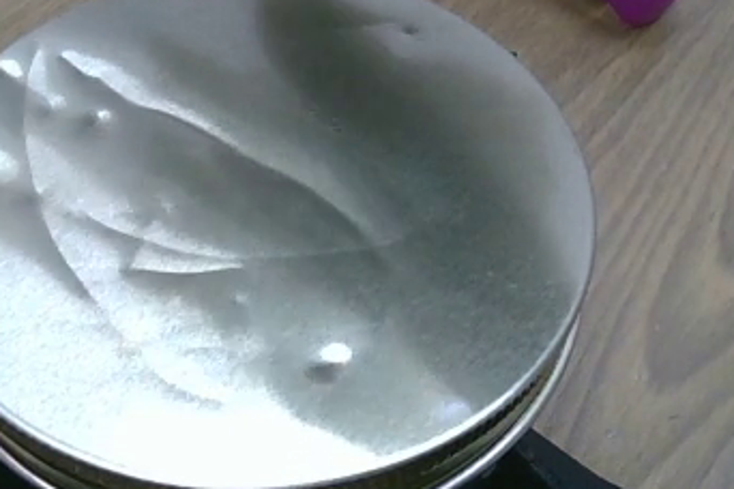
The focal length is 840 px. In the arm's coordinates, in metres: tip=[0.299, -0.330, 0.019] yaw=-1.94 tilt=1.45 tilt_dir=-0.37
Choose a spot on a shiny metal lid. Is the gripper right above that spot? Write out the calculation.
Shiny metal lid: pixel (252, 228)
Where the gripper would land: (268, 431)
Error right in the image ≈ -0.001 m
Error up in the image ≈ -0.007 m (as if seen from straight overhead; perspective puts the point's pixel above the landing spot)
Image right, in the arm's axes = (cos(yaw), sin(yaw)) = (cos(-1.94), sin(-1.94)) = (-0.361, -0.933)
Image up, in the arm's axes = (-sin(yaw), cos(yaw)) = (0.933, -0.361)
Move = error right × image right + error up × image up = -0.001 × (-0.361, -0.933) + (-0.007) × (0.933, -0.361) = (-0.006, 0.003) m
New position = tip + move = (0.299, -0.330) + (-0.006, 0.003) = (0.293, -0.327) m
Distance to move = √((-0.006)² + 0.003²) = 0.007 m
Lined up (within 0.02 m)? 0.007 < 0.02, so yes
